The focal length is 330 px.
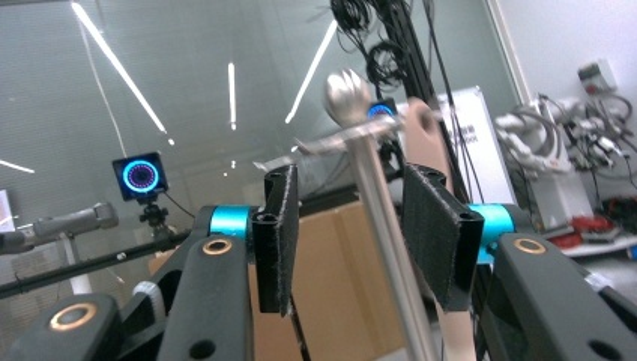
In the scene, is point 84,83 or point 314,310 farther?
point 84,83

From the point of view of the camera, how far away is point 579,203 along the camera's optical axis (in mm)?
2544

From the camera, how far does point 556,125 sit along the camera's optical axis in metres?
2.526

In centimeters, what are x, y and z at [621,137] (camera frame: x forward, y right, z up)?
(245.8, 229.1, 31.9)

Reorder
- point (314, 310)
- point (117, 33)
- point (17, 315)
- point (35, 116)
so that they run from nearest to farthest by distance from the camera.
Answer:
point (314, 310), point (17, 315), point (35, 116), point (117, 33)

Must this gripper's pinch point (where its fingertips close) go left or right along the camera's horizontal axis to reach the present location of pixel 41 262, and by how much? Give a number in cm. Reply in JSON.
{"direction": "left", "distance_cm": 164.4}

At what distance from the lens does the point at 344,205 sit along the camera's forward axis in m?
2.108

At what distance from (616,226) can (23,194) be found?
424.4cm

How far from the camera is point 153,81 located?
2.643 metres

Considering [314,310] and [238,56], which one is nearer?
[314,310]

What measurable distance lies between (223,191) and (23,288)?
5.792 ft

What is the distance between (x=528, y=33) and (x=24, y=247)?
410.1cm

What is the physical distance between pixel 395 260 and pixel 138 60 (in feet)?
9.917

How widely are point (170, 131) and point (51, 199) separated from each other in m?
0.968

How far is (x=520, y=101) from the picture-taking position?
3193 millimetres

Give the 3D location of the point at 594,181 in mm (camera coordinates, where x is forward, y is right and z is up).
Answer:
(2827, 2404, -13)

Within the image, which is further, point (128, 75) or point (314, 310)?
point (128, 75)

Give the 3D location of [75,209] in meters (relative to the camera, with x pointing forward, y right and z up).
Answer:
(2.422, -1.814, -0.225)

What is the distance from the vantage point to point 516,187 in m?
2.734

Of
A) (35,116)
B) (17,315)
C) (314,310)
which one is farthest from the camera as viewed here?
(35,116)

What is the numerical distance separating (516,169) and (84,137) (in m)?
3.348

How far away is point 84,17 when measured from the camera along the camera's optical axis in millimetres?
2553

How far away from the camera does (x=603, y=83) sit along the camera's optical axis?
2.600m

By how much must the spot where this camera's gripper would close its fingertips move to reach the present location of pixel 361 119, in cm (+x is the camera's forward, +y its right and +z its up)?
(9.6, 1.8, 4.5)

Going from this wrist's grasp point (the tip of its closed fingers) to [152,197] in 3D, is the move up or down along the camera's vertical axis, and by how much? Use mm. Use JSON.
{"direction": "down", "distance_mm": 49}

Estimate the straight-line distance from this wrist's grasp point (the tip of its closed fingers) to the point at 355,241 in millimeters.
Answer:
1880

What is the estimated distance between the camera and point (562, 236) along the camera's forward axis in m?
2.451
